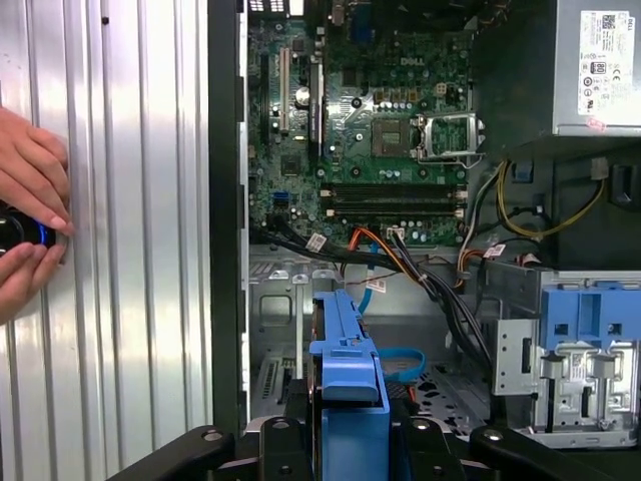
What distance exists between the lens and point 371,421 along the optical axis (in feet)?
0.391

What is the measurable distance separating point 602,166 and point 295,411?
0.387m

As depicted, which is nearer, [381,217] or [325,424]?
[325,424]

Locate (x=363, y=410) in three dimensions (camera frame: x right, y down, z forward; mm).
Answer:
(13, 50, 120)

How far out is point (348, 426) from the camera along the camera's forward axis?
0.394 ft

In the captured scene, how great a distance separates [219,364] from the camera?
288 millimetres

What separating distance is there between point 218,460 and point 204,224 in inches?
14.79

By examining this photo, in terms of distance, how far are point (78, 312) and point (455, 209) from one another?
0.444 metres

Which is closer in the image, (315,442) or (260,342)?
(315,442)

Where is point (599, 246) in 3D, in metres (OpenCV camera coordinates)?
(0.267, 0.000, 0.373)

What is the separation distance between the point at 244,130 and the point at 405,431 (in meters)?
0.236

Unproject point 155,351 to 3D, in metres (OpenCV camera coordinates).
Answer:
(-0.192, 0.123, 0.465)

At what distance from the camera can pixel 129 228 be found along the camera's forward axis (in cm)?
45.2

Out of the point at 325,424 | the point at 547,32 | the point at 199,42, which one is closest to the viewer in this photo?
the point at 325,424

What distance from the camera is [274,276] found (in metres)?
0.306

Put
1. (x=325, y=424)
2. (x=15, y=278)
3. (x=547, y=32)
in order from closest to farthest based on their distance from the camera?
(x=325, y=424) → (x=547, y=32) → (x=15, y=278)

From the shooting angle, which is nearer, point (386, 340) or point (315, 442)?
point (315, 442)

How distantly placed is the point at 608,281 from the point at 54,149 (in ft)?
1.789

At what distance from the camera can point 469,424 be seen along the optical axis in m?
0.347

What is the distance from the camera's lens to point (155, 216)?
0.452m

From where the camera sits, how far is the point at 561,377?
309 mm

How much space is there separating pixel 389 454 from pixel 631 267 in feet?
1.065

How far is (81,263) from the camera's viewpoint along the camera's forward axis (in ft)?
1.482
